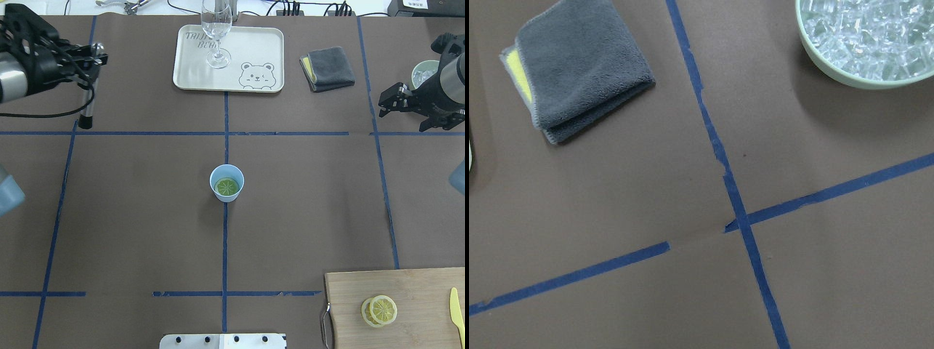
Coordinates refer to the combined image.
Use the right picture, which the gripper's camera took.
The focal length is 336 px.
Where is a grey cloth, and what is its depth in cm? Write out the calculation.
Position in the image: (582, 68)
Edge pixels: (521, 96), (627, 29)
Size in pixels = √((627 − 521)² + (96 − 29)²) = 125 px
Actual size ≈ 12.8 cm
Distance from the camera = focal length × actual size ÷ size in pixels = 336 × 12.8 ÷ 125 = 34.4 cm
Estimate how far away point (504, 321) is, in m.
0.326
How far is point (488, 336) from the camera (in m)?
0.327
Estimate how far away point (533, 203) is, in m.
0.336
